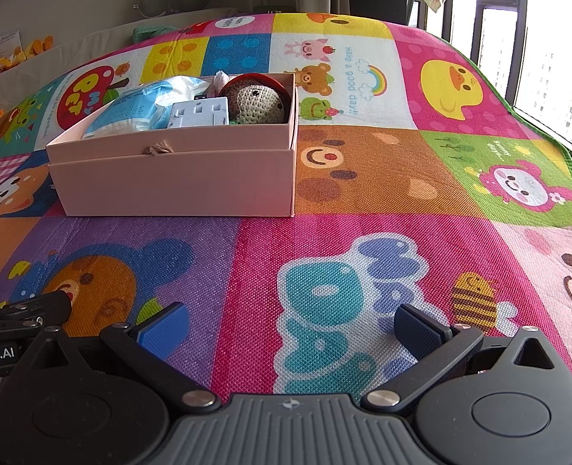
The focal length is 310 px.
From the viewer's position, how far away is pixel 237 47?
419 mm

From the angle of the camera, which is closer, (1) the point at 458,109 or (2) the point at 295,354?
(2) the point at 295,354

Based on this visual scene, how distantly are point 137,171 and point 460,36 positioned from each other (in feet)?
11.73

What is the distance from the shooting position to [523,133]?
1.196 ft

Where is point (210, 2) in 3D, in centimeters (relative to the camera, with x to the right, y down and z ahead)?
(-31.0, -92.9, 99.0)

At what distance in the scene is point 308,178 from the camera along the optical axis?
266 mm

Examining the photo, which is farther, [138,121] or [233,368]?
[138,121]

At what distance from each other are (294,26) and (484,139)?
34.3 centimetres

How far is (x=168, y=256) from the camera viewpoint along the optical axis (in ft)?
0.63

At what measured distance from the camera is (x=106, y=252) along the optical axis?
19.4 centimetres

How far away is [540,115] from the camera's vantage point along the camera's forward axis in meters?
1.65

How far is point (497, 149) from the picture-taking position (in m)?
0.33

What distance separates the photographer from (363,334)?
0.481ft

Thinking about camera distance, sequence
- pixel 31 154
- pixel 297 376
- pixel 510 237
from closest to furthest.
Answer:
pixel 297 376
pixel 510 237
pixel 31 154

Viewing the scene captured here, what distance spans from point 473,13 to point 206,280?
3.41 meters

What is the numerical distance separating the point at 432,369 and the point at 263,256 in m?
0.14

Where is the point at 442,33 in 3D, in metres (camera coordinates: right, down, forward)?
(1.793, -2.290, 2.737)
